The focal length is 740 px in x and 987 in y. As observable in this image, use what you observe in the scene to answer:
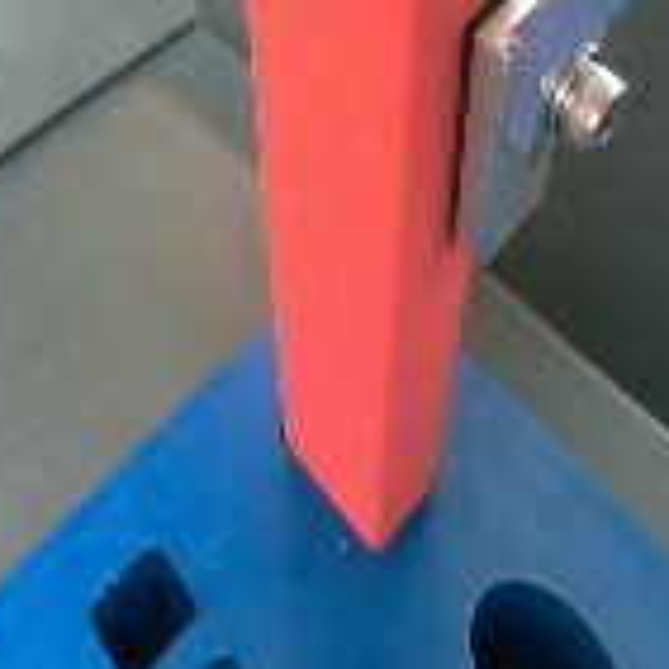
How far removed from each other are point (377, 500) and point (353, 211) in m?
0.08

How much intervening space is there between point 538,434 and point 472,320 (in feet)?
0.28

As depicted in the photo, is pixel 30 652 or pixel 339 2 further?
pixel 30 652

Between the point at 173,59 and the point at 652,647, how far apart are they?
316mm

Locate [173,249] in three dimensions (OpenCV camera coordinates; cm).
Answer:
(-7.2, -2.9, 33.5)

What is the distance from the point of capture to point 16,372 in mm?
308

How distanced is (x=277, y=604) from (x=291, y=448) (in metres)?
0.03

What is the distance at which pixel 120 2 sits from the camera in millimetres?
391

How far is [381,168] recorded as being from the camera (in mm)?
123

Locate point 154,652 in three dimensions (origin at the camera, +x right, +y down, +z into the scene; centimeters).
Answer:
(-5.7, 7.5, 24.3)

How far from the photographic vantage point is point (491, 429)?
0.745ft

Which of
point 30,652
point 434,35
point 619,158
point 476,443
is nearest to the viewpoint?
point 434,35

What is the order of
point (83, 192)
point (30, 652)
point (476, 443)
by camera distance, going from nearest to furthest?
point (30, 652) → point (476, 443) → point (83, 192)

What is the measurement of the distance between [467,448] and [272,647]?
0.233ft

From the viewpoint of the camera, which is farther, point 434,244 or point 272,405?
point 272,405

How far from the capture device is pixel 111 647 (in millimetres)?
222

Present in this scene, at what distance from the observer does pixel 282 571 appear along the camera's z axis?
0.692 ft

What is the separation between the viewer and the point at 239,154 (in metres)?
0.36

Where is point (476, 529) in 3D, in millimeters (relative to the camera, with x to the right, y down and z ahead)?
(41, 42, 213)

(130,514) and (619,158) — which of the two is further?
(619,158)

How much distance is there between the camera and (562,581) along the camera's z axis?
0.20 m

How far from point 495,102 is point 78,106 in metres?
0.32

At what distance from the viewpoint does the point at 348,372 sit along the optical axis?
0.555 ft
